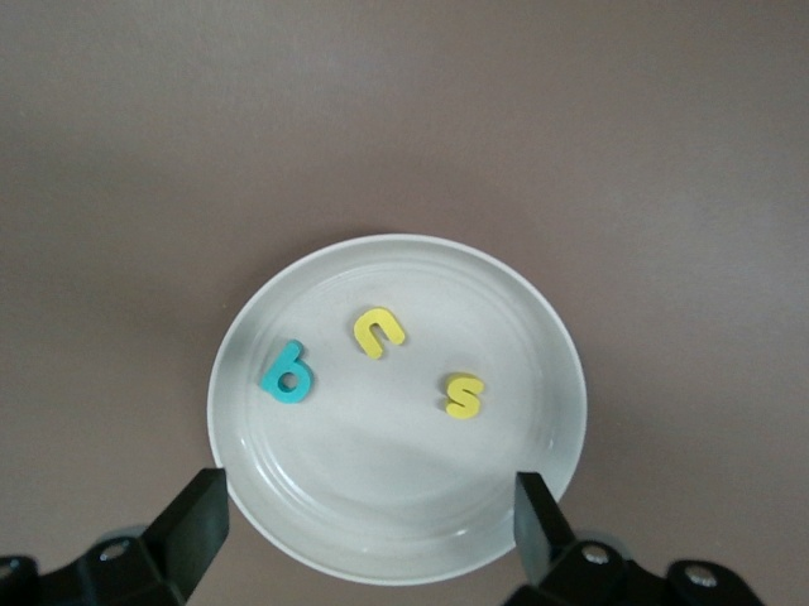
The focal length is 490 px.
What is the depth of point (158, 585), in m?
0.092
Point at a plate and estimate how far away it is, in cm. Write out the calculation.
Pixel: (381, 489)
Edge pixels: (272, 541), (519, 275)
Size in the image = √((519 - 272)² + (541 - 275)²) = 363 px
Real size ≈ 20.0 cm
Depth = focal length × real size / size in the image = 490 × 20.0 / 363 = 27.0 cm
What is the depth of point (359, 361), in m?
0.270
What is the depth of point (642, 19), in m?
0.240
